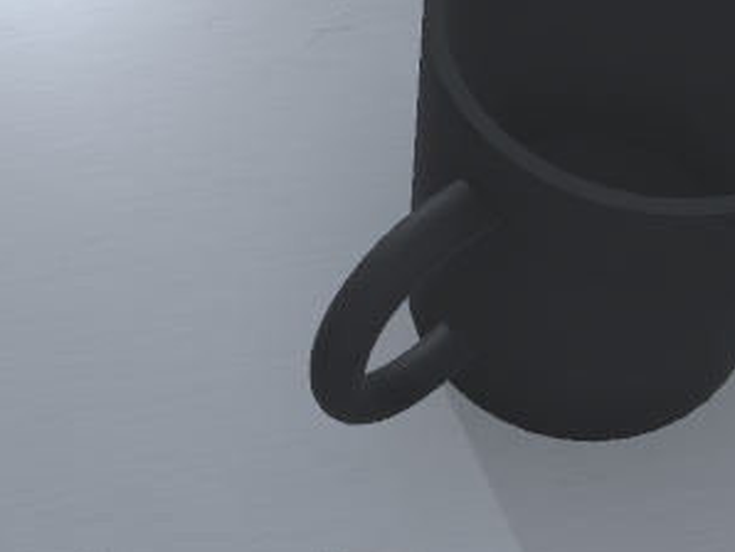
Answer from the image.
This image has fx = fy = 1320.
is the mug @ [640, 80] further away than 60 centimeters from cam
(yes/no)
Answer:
No.
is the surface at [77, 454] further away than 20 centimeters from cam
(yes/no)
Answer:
Yes.
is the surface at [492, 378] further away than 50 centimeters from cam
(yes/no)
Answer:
No.
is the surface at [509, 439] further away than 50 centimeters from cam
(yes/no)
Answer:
No.
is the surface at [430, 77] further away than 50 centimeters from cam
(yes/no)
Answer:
No.
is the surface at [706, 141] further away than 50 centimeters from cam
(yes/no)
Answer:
No.
